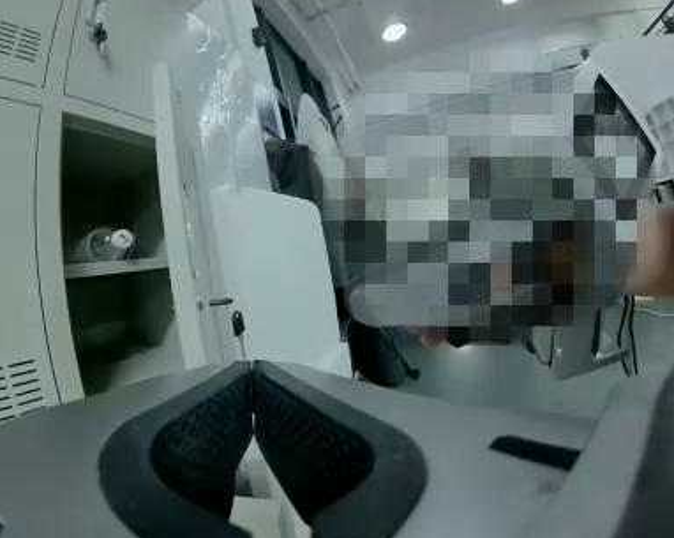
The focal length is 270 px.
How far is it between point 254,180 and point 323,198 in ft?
1.610

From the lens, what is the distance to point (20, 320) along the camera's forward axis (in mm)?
157

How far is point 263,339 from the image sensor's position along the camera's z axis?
1.789 ft

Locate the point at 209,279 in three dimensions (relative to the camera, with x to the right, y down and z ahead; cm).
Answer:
(-24.0, 2.5, 46.9)

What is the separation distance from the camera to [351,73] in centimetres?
606.5

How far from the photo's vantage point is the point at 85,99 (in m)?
0.224

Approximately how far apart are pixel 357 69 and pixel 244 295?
7.863 metres

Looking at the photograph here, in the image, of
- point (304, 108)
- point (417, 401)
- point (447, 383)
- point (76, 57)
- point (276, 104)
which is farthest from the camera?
point (276, 104)

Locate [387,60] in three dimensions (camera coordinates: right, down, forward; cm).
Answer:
(167.0, -537.7, 606.4)

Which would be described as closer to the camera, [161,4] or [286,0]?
[161,4]

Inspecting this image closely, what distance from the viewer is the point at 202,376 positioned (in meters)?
0.090

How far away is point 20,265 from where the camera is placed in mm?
159

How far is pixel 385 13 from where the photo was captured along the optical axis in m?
4.422

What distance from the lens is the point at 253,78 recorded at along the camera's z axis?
1727mm

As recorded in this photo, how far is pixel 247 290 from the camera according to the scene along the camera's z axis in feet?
1.684

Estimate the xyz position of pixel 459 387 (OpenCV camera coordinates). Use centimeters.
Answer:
(70.1, 65.5, 148.8)

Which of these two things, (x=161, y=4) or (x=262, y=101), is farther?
(x=262, y=101)

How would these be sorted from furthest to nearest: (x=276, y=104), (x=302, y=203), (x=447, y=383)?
1. (x=276, y=104)
2. (x=447, y=383)
3. (x=302, y=203)

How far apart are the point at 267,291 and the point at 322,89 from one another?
263.50 inches

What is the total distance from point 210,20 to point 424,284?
2.272 metres

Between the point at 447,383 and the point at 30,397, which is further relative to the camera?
the point at 447,383

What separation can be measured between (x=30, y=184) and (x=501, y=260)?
43.5 centimetres

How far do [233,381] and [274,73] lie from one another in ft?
13.003
